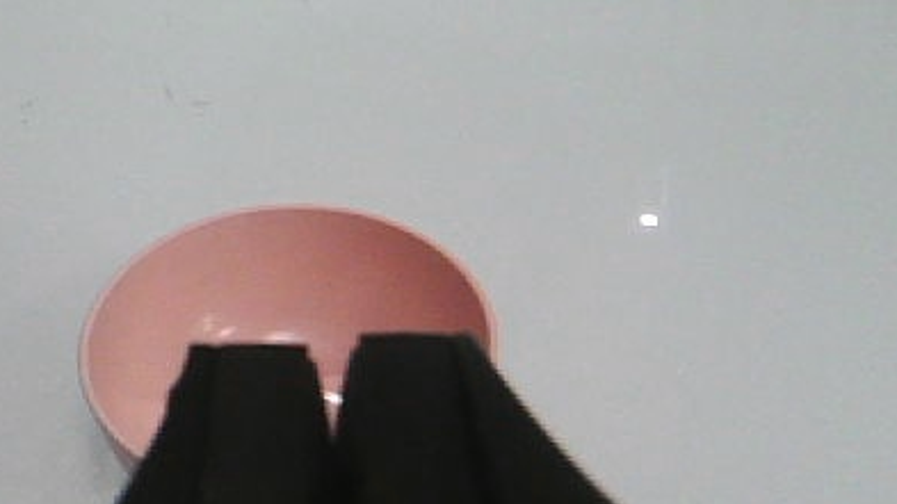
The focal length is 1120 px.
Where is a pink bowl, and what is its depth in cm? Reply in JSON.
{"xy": [300, 274], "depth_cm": 42.2}
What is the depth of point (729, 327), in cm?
44.6
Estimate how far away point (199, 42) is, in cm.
65.9
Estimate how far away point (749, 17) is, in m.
0.67
